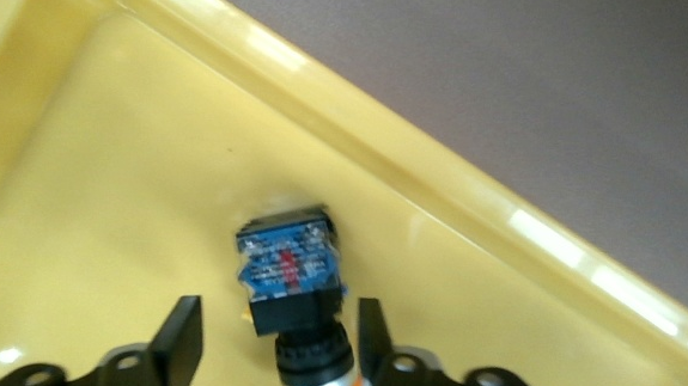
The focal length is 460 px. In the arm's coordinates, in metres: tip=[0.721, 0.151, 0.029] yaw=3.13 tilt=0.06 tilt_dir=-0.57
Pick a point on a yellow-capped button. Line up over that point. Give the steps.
Yellow-capped button: at (292, 285)
Spot straight below the gripper: (282, 321)
Offset right in the picture ≈ 0.003 m
Offset up in the picture ≈ 0.013 m
Picture right, in the arm's axes = (cos(yaw), sin(yaw)) = (cos(3.13), sin(3.13)) = (-1.000, 0.012)
Picture up, in the arm's axes = (-sin(yaw), cos(yaw)) = (-0.012, -1.000)
Move = offset right × picture right + offset up × picture up = 0.003 × (-1.000, 0.012) + 0.013 × (-0.012, -1.000) = (-0.003, -0.013) m
Goal = tip + move = (0.721, 0.151) + (-0.003, -0.013) = (0.718, 0.138) m
Distance to move = √((-0.003)² + (-0.013)²) = 0.013 m
Lined up to begin with (within 0.02 m)? 0.013 < 0.02, so yes
